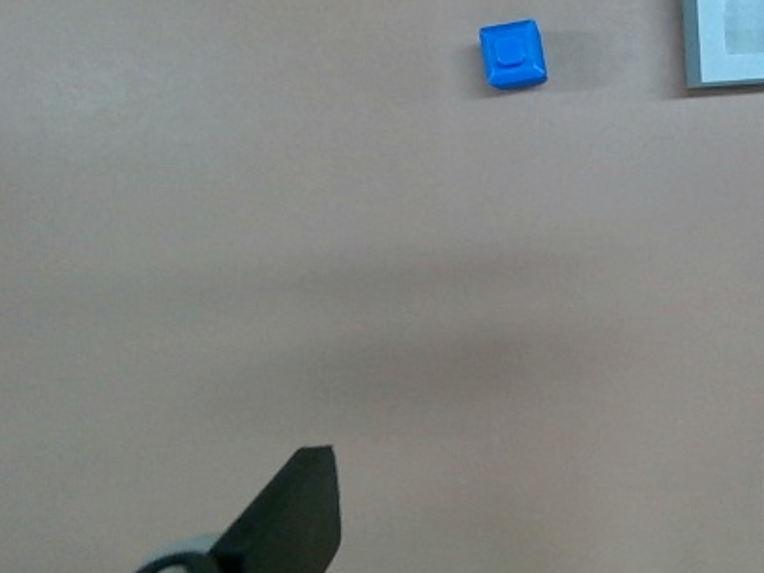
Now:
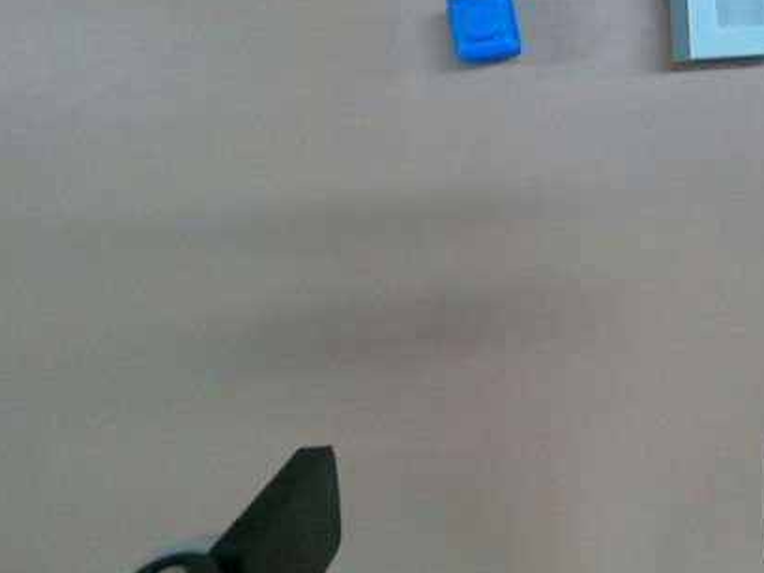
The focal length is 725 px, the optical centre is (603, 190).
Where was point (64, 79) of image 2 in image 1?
[137, 104]
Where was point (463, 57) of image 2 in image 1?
[494, 83]
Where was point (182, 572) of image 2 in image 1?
on the gripper
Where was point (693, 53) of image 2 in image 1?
[705, 78]
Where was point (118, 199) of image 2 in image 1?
[180, 213]
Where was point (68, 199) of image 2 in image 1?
[135, 213]
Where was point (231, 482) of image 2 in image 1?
hidden
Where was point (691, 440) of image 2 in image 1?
[707, 448]
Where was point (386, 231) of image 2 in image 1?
[421, 244]
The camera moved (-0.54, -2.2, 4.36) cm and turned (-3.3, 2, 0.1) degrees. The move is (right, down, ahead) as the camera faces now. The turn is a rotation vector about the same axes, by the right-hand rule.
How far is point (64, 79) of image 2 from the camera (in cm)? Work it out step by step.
Match in image 1: (137, 104)
Lens distortion: too large to triangulate
Depth: about 56.1 cm
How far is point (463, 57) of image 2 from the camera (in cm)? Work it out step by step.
Match in image 1: (494, 83)
Lens distortion: small
Without the rotation = (494, 83) rotated by (3.3, -2, -0.1) degrees = (466, 39)
Disparity in y = 39 - 57 = -18 px
Pixels from centre = 39 - 190 = -151 px
Depth = (focal length * move down - pixels from centre * move ahead) / disparity = (725 * (-2.2) - (-151) * 4.36) / (-18) = (-1595 - (-658.36)) / (-18) = -936.64 / (-18) = 52.0 cm
